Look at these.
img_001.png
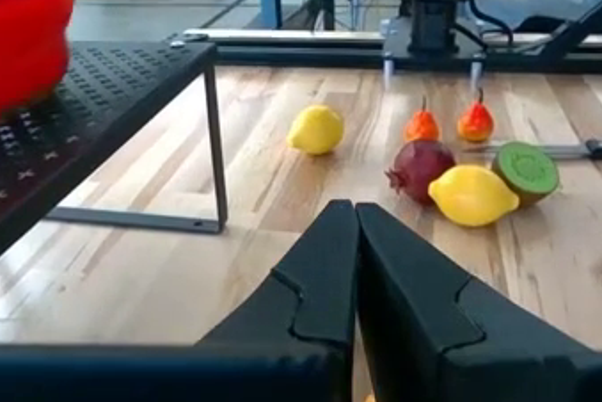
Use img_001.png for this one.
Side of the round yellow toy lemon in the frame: right.
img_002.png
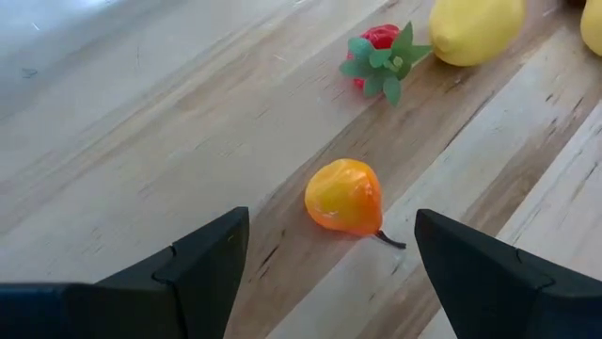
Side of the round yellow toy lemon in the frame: right.
